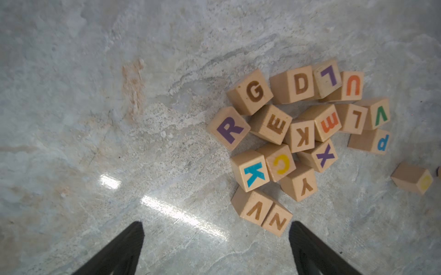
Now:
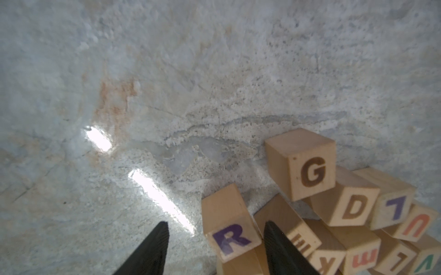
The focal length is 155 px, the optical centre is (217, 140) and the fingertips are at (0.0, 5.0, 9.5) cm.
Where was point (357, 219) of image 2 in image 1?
[307, 92]
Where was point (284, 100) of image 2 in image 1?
[232, 40]
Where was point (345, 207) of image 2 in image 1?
[294, 85]
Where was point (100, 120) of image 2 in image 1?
[126, 91]
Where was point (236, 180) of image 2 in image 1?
[223, 105]
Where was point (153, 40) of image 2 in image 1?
[143, 32]
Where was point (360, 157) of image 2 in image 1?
[301, 61]
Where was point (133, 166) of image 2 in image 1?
[155, 116]
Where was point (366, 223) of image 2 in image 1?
[315, 93]
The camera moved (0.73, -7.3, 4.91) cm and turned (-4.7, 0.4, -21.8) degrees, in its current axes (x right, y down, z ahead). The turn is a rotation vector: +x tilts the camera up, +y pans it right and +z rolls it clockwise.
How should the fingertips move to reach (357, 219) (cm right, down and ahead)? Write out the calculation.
Same point in image 1: (307, 92)
Lens distortion: small, but non-square pixels can throw off triangulation
Depth by eye ≈ 10.7 cm
Right of the camera ≈ 9.8 cm
Down from the camera ≈ 5.2 cm
Offset = (right, down, depth) - fingertips = (9.8, 5.2, 10.7) - (0.0, 5.0, 9.5) = (9.8, 0.2, 1.2) cm
Would closing now pinch that exact spot? no
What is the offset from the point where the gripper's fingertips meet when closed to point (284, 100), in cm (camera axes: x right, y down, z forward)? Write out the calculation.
Same point in image 1: (232, 40)
Lens distortion: small, but non-square pixels can throw off triangulation
Depth by eye ≈ 10.5 cm
Right of the camera ≈ 4.6 cm
Down from the camera ≈ -2.5 cm
Offset = (right, down, depth) - fingertips = (4.6, -2.5, 10.5) - (0.0, 5.0, 9.5) = (4.6, -7.5, 1.0) cm
Would closing now pinch that exact spot? no
